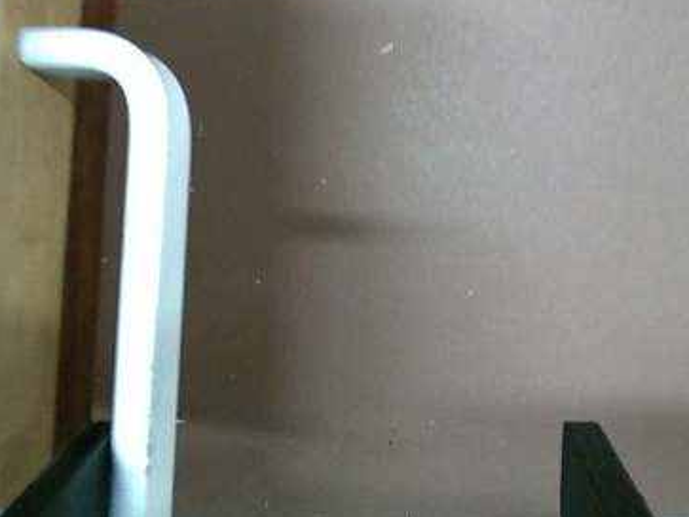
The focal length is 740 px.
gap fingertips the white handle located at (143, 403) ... 5 centimetres
